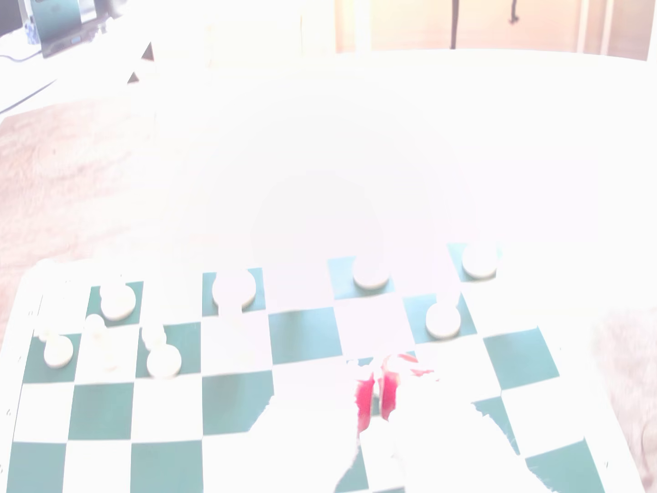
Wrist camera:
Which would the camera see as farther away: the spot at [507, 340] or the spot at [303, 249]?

The farther one is the spot at [303, 249].

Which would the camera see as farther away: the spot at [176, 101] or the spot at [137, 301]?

The farther one is the spot at [176, 101].

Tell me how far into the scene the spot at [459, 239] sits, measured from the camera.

The depth is 331 millimeters.

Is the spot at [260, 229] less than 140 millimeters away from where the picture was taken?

no

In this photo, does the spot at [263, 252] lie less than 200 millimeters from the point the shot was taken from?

no

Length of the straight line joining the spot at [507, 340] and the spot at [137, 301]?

They're about 203 millimeters apart.

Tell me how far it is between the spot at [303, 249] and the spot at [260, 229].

I'd say 32 millimeters.

